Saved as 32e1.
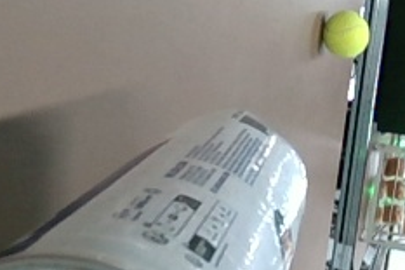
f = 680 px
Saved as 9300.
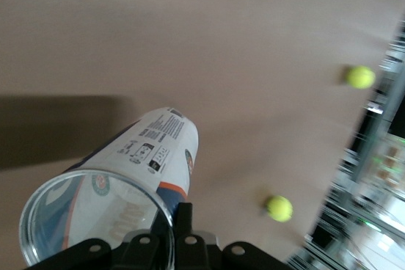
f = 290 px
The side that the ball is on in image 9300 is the right.
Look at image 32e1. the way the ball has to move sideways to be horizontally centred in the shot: left.
